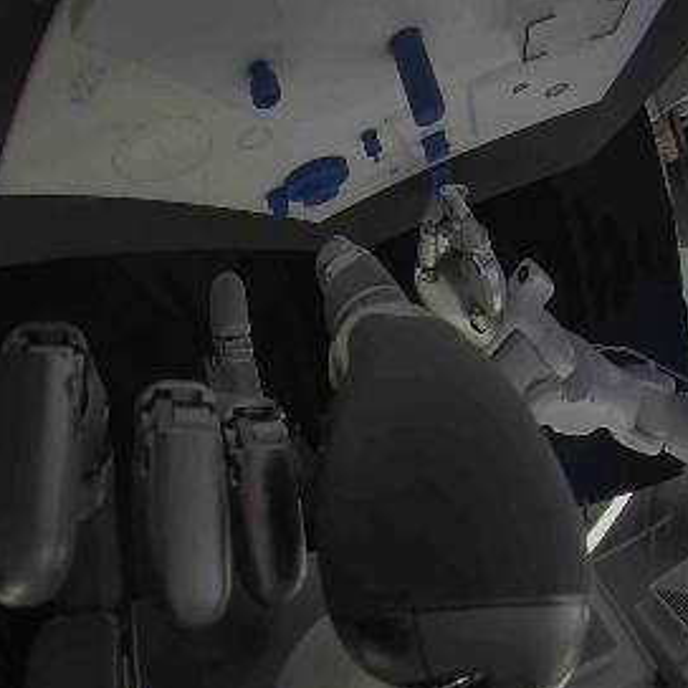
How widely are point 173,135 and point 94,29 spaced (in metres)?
0.10

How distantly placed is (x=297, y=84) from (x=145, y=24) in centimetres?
8.4

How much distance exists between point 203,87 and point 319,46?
2.12 inches

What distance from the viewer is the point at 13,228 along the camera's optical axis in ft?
0.52

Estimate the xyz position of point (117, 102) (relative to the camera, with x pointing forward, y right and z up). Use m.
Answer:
(0.123, -0.104, 0.094)

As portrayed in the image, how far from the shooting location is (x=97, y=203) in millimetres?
193

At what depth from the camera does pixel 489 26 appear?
0.16m

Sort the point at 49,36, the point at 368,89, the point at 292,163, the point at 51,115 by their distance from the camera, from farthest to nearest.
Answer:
the point at 292,163
the point at 368,89
the point at 51,115
the point at 49,36

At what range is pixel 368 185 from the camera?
0.39m

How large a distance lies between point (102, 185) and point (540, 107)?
380 millimetres

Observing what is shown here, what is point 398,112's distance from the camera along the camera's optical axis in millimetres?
242

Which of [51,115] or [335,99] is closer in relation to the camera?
[51,115]

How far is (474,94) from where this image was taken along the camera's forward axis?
233 mm

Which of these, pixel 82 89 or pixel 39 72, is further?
pixel 82 89

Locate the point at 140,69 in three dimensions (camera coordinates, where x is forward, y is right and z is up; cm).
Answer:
(11.3, -8.6, 9.8)

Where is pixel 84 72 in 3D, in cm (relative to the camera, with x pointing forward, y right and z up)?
(9.6, -10.3, 9.2)

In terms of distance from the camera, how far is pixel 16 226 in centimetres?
15.8

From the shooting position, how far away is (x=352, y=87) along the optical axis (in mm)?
170

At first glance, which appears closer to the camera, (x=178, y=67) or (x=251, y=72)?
(x=178, y=67)

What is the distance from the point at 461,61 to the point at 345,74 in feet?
0.31

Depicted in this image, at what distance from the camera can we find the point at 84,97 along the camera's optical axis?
0.354ft

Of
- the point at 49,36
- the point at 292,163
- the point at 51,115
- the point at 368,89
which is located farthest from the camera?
the point at 292,163

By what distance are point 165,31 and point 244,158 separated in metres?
0.14
